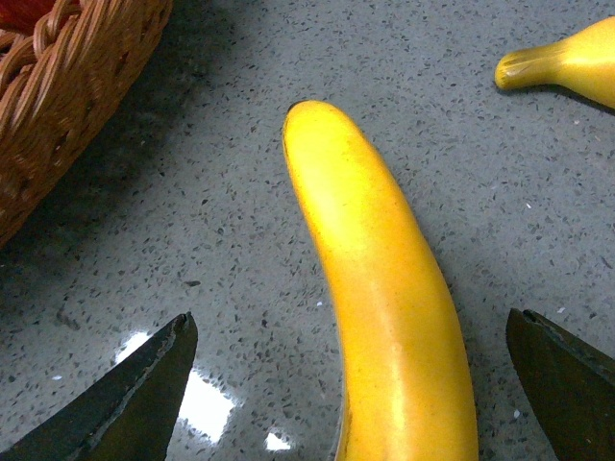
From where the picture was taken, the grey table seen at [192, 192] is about 17.8 centimeters away.
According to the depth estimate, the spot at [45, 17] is 13.4 centimeters from the camera.
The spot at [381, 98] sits 19.0 centimeters from the camera.
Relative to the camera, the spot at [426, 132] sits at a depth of 18.1 centimeters.
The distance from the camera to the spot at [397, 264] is 11.6 centimeters.
